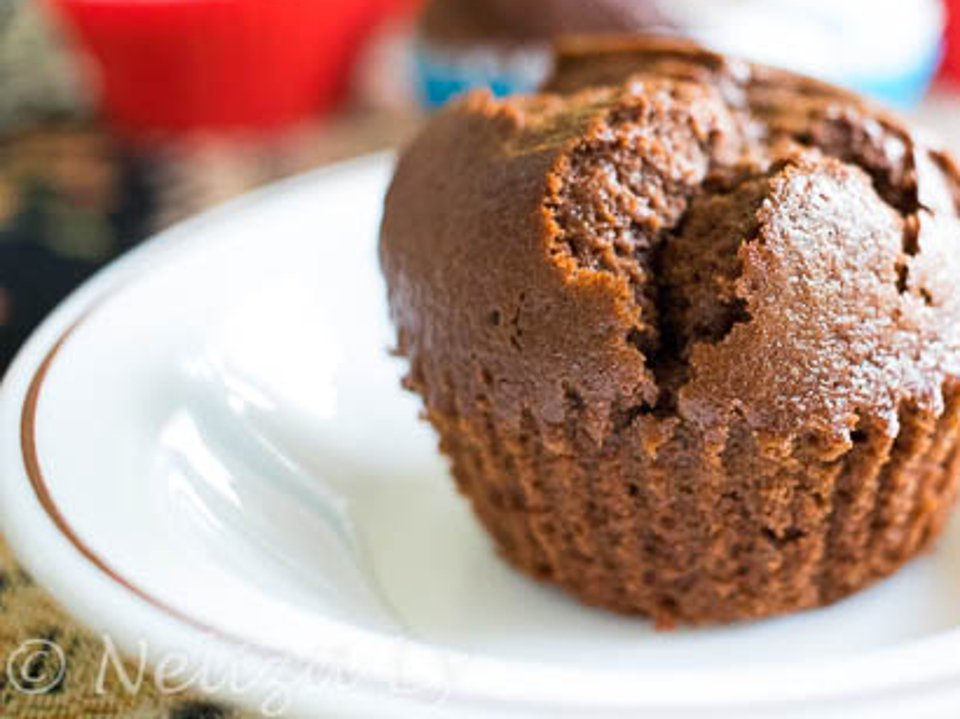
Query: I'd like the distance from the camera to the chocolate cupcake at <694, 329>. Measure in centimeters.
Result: 21.9 centimeters
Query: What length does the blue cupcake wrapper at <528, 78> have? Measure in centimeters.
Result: 7.7 centimeters
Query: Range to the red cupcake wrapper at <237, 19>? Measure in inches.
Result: 13.3 inches
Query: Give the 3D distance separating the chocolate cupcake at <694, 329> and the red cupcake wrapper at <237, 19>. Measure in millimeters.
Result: 146 millimeters
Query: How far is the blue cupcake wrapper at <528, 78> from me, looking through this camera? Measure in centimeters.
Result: 31.8 centimeters
